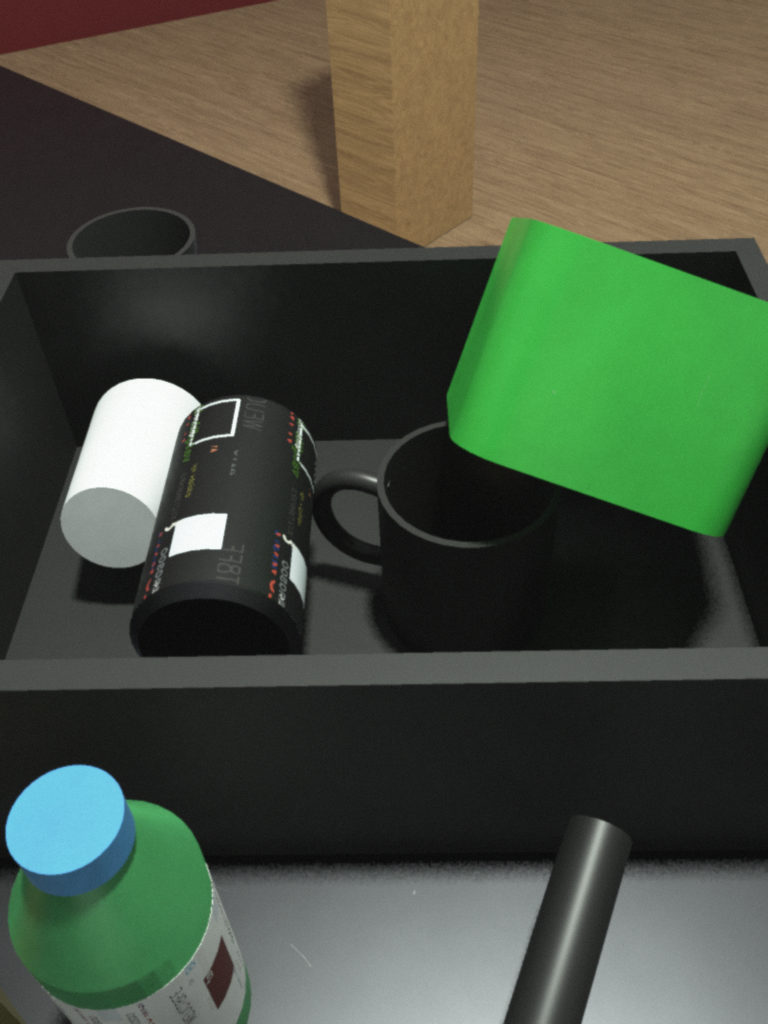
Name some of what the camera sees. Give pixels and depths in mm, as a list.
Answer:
- bottle (119, 908): 256 mm
- bin (615, 378): 347 mm

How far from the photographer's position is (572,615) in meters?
0.47

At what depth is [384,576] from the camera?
0.45 metres

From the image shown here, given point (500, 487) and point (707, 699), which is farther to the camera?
point (500, 487)

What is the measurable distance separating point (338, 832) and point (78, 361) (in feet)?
0.96

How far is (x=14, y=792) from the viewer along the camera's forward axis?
0.36m

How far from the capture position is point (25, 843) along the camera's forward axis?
244 millimetres

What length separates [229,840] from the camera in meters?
0.38

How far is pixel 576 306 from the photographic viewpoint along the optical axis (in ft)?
1.11

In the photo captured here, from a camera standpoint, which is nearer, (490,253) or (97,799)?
(97,799)

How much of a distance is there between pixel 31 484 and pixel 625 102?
8.374 feet

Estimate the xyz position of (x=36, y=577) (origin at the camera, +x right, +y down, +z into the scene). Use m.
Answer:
(-0.179, 0.034, 0.497)

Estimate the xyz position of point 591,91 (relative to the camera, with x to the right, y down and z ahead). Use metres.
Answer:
(0.579, -1.174, 2.697)

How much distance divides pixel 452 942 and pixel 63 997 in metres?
0.15

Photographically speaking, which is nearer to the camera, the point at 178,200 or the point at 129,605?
the point at 129,605

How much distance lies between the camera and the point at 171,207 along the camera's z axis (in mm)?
768

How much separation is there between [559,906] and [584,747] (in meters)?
0.05

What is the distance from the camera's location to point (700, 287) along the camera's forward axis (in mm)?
336
